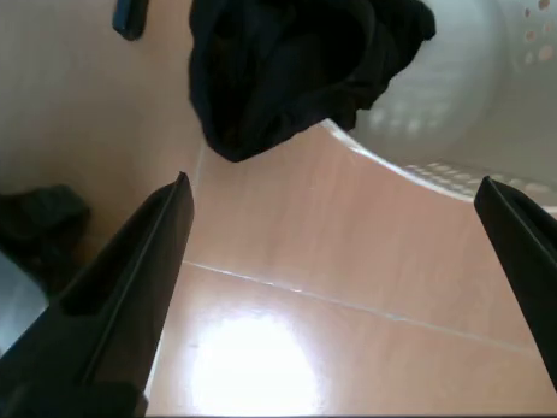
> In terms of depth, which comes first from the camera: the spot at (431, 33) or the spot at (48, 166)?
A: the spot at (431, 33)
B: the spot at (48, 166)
A: the spot at (431, 33)
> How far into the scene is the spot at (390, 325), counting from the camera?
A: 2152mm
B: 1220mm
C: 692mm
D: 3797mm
C: 692mm
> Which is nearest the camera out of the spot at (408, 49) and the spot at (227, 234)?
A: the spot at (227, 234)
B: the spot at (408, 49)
B: the spot at (408, 49)
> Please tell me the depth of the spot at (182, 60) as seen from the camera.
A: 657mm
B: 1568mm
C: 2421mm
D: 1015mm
A: 657mm
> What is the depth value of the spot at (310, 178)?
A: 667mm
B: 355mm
A: 667mm
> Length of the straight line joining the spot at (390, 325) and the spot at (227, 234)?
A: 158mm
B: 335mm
B: 335mm
